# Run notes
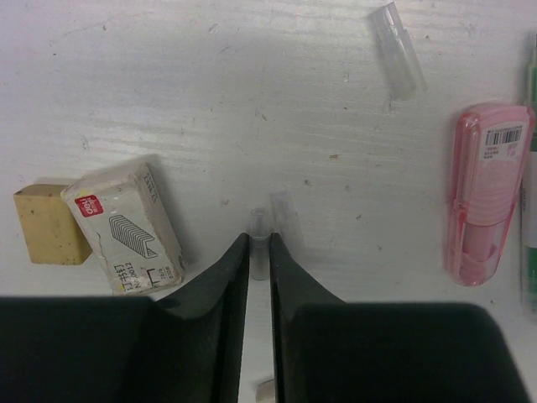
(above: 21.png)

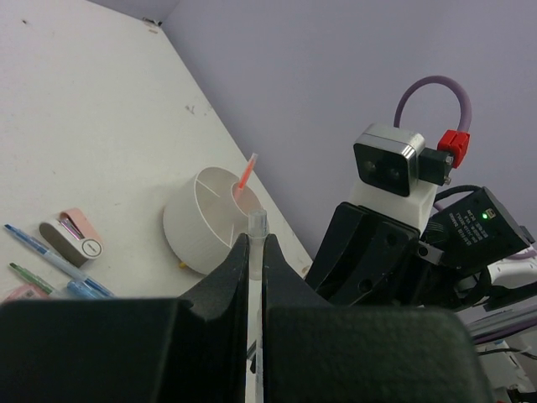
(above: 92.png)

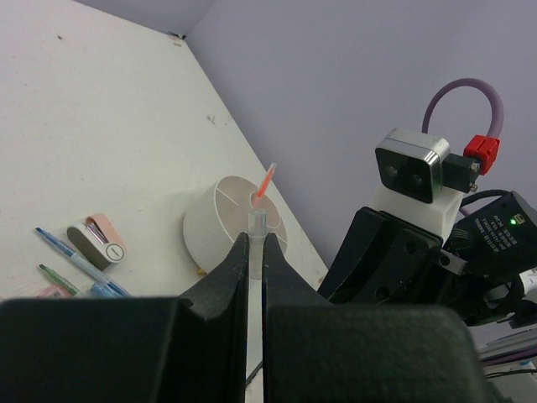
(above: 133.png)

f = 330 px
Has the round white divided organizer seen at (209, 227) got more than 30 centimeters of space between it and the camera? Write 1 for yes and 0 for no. 1
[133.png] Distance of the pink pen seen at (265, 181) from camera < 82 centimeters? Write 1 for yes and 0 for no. 1
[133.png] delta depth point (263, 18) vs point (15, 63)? 36.0 centimeters
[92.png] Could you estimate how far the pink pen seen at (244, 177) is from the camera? 46.3 centimeters
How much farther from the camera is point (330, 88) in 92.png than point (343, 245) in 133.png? 50.0 centimeters
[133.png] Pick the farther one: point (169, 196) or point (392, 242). point (169, 196)
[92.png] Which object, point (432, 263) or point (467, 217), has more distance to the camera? point (467, 217)
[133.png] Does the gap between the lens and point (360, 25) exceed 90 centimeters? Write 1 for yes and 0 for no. 0
